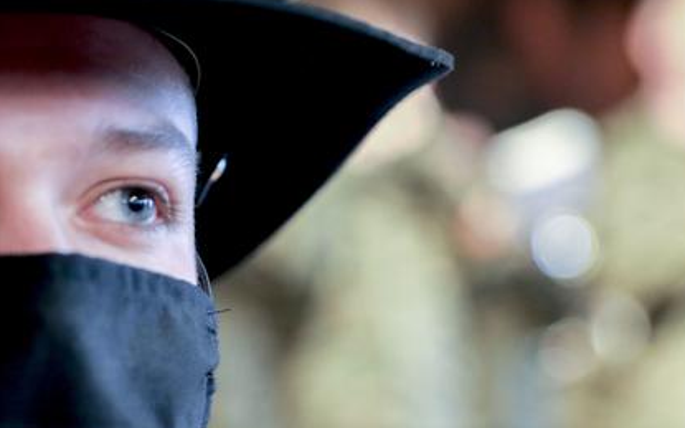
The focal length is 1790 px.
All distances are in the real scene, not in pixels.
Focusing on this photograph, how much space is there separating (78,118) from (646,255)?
366 centimetres

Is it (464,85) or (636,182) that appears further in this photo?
(464,85)

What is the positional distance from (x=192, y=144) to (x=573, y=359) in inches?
163

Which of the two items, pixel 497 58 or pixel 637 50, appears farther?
pixel 497 58

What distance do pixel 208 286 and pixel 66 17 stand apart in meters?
0.26

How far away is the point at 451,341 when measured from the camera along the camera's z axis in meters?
4.74

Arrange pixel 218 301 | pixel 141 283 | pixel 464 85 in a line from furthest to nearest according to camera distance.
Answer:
pixel 464 85 → pixel 218 301 → pixel 141 283

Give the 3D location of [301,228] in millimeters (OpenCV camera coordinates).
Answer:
(-103, 37, 4484)

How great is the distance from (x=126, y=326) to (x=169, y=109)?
182 mm

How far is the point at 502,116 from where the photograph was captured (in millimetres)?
6184

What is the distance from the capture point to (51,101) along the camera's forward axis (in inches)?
43.4

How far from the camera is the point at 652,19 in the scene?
478 centimetres

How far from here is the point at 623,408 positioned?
4866 millimetres

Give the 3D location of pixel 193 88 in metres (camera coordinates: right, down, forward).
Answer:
(-0.11, -0.09, 1.31)

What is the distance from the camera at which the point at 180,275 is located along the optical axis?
1.19 m

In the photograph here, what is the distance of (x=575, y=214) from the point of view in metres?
5.13

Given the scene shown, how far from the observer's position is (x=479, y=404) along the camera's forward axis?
5.33 meters

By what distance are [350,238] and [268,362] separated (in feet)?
1.30

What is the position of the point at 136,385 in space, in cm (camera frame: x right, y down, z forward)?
(-12, 10, 107)

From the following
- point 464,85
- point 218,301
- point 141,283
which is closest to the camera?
point 141,283

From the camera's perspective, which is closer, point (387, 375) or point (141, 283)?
point (141, 283)

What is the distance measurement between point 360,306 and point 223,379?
394 mm

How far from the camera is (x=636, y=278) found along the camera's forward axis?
15.3 ft
